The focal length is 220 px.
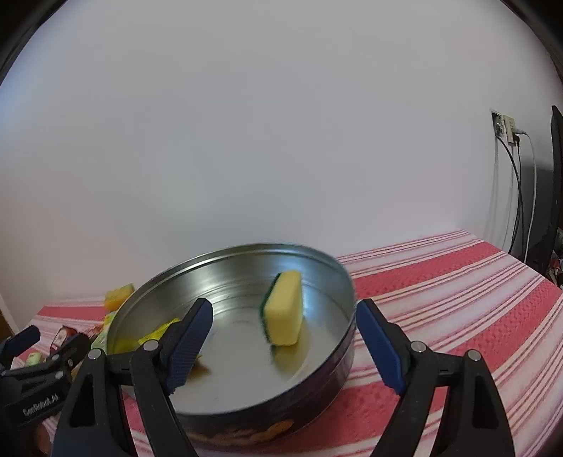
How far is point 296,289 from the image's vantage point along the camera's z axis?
19.2 centimetres

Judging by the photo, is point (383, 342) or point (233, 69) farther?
point (233, 69)

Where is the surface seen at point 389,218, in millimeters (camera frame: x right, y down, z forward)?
(171, -18, 318)

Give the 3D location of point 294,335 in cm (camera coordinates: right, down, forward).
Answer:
(1.1, 9.5, 17.7)

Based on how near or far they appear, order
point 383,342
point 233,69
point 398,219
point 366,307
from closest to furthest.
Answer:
point 383,342 → point 366,307 → point 233,69 → point 398,219

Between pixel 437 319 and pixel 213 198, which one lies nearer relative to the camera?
pixel 437 319

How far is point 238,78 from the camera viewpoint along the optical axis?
24.4 centimetres

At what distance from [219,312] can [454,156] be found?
46.1 centimetres

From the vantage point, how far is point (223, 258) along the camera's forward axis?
264 mm

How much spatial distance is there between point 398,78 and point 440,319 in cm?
34.2

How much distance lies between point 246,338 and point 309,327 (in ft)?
0.227

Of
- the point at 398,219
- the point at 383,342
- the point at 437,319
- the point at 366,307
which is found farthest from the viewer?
the point at 398,219

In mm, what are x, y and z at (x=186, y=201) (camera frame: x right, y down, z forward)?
(-136, -39, 291)

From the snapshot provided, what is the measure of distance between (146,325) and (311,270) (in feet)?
0.665

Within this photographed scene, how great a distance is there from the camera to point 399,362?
0.061 meters

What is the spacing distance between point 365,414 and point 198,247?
0.973 feet

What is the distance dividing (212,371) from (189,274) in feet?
0.414

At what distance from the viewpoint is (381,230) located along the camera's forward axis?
1.058ft

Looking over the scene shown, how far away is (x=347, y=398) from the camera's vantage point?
0.126 metres

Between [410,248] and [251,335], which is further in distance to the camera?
[410,248]

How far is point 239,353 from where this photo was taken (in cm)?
19.1

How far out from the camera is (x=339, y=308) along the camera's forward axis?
0.192 meters

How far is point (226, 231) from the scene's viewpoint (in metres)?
0.307
